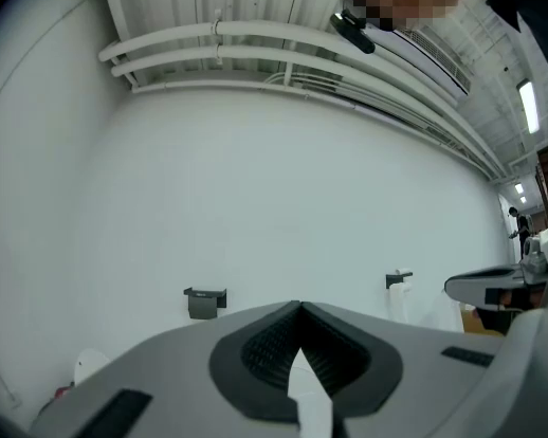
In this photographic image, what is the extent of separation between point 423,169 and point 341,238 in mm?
1262

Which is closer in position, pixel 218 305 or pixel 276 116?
pixel 218 305

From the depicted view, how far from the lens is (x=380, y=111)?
1.173 m

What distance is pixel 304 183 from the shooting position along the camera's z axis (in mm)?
926

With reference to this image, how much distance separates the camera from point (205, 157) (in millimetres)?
911

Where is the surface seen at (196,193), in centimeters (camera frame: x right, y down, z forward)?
(-42.7, -14.3, 84.7)

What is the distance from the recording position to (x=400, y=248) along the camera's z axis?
2.896 feet

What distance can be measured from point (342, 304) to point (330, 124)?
1.275 metres

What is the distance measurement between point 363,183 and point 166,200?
1.227 metres

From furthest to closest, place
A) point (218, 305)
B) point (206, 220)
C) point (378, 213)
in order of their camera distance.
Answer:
point (378, 213) > point (206, 220) > point (218, 305)

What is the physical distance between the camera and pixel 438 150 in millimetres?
1285

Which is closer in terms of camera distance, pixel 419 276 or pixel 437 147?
pixel 419 276

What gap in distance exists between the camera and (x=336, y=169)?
98.3 cm

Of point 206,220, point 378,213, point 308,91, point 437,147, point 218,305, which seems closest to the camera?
point 218,305

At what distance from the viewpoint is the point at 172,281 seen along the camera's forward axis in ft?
2.350

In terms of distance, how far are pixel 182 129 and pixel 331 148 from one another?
1.032 m

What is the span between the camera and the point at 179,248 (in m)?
0.764

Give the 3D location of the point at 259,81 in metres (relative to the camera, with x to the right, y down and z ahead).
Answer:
(-0.143, -1.058, 1.032)

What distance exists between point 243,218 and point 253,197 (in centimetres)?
12.9

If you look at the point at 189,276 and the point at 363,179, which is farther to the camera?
the point at 363,179

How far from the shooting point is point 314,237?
84.5 cm

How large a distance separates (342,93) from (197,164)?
1307mm

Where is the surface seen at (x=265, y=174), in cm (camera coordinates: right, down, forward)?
(-5.5, -26.2, 91.7)
